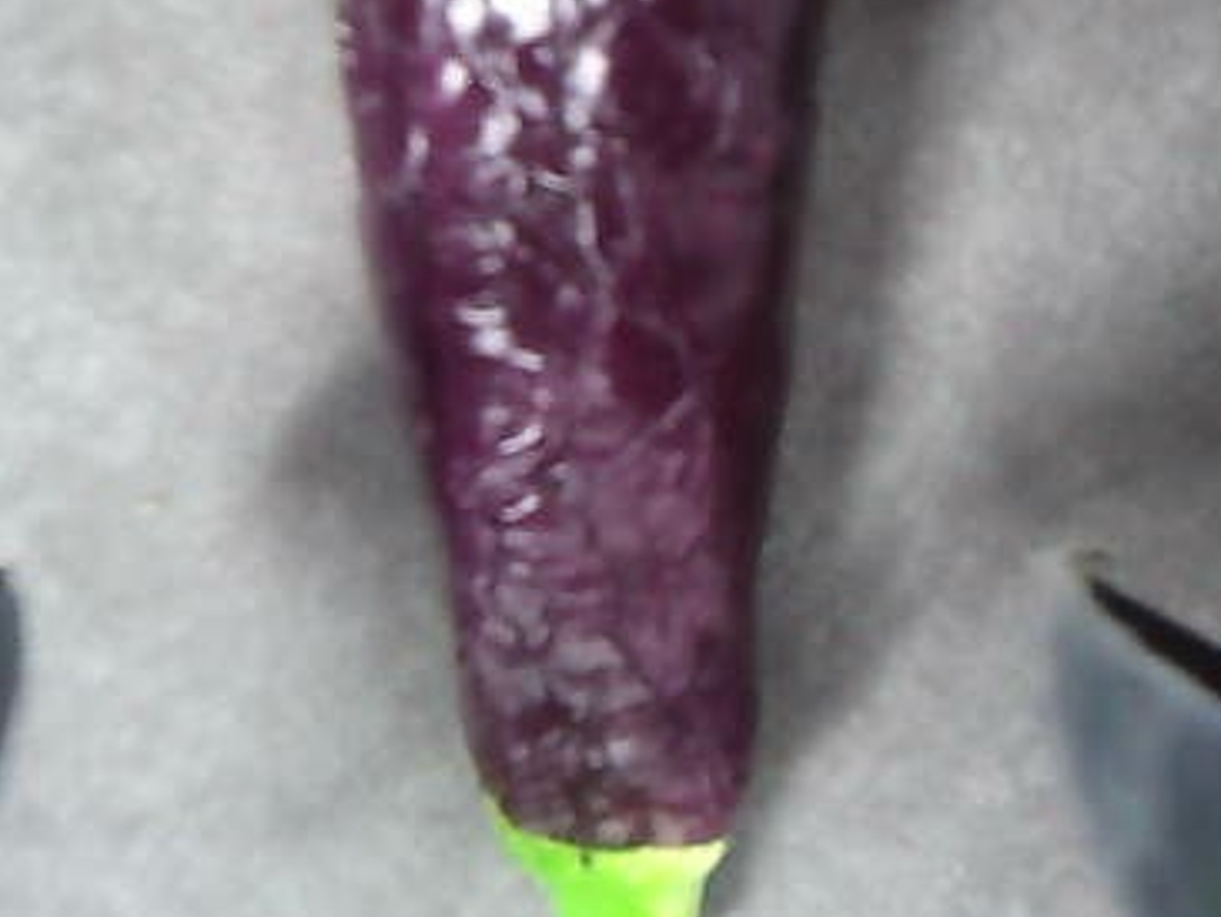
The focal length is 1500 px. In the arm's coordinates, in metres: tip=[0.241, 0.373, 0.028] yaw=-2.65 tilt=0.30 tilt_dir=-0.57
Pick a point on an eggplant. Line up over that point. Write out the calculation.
Eggplant: at (590, 189)
Going straight down, the gripper lands at: (546, 606)
Error right in the picture ≈ 0.006 m
Error up in the picture ≈ 0.038 m
Picture right, in the arm's axes = (cos(yaw), sin(yaw)) = (cos(-2.65), sin(-2.65)) = (-0.882, -0.472)
Picture up, in the arm's axes = (-sin(yaw), cos(yaw)) = (0.472, -0.882)
Move = error right × picture right + error up × picture up = 0.006 × (-0.882, -0.472) + 0.038 × (0.472, -0.882) = (0.013, -0.036) m
Goal = tip + move = (0.241, 0.373) + (0.013, -0.036) = (0.254, 0.337) m
Length of the move = √(0.013² + (-0.036)²) = 0.038 m
Lined up to begin with (within 0.02 m)? 0.038 ≥ 0.02, so no
